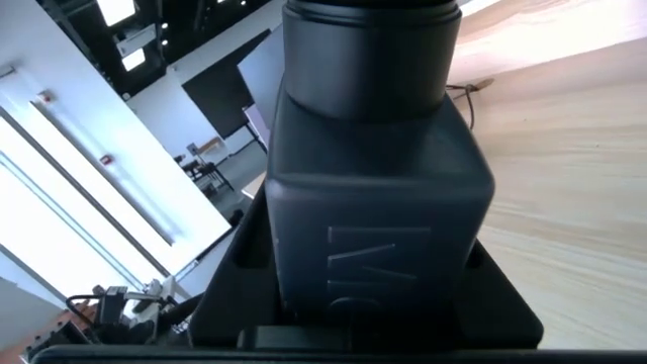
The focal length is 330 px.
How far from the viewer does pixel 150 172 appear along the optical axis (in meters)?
3.473

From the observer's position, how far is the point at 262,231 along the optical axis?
90 mm

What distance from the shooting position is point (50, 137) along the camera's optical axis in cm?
307.3

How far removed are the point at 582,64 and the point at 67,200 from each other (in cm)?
380.2

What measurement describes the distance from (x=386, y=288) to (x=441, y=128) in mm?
32

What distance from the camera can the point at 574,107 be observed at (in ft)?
1.488

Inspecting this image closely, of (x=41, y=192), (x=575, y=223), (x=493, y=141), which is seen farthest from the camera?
(x=41, y=192)

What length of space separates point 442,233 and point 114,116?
3.926 meters

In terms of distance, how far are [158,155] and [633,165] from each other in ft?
12.397

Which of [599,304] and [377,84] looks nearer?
[377,84]

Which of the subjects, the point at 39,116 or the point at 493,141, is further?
the point at 39,116

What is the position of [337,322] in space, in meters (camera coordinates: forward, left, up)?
(0.073, -0.003, -0.030)

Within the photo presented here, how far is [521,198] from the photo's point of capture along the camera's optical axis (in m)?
0.371

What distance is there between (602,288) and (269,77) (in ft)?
3.693

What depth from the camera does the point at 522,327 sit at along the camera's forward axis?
0.220 ft

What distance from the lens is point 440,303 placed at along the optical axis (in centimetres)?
6.8

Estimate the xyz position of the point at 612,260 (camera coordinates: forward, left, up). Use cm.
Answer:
(25.7, -22.4, -5.8)

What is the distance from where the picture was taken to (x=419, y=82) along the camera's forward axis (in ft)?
0.194

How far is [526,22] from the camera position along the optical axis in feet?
1.991

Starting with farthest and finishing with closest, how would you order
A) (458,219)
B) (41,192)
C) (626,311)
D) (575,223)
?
(41,192) → (575,223) → (626,311) → (458,219)

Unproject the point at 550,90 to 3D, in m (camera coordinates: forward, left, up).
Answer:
(0.533, -0.367, 0.152)

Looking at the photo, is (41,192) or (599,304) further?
(41,192)

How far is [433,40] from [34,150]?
389.7 centimetres
